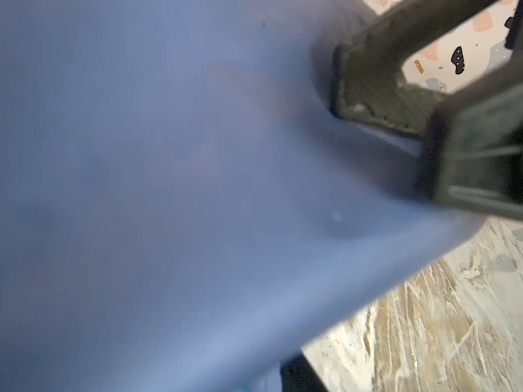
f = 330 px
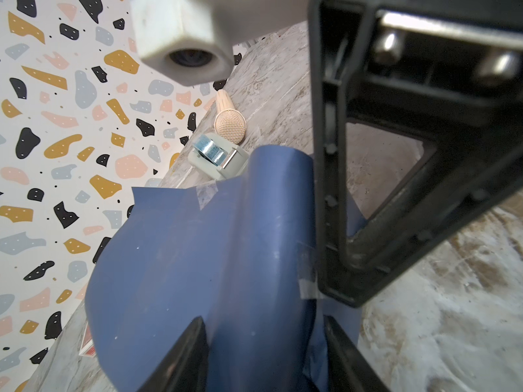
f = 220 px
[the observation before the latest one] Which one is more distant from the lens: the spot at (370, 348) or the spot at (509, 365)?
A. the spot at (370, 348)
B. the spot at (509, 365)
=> B. the spot at (509, 365)
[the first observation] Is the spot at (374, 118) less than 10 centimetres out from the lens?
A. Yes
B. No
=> A. Yes
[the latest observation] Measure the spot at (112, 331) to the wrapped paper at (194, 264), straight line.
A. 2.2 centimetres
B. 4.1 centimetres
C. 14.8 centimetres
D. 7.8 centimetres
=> D. 7.8 centimetres
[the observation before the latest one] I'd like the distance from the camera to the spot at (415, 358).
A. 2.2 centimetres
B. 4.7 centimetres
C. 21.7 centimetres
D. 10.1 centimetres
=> C. 21.7 centimetres
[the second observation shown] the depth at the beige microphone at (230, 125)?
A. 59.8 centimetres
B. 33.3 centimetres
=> B. 33.3 centimetres
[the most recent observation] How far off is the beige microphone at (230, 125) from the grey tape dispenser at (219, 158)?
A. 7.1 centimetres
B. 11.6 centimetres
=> A. 7.1 centimetres
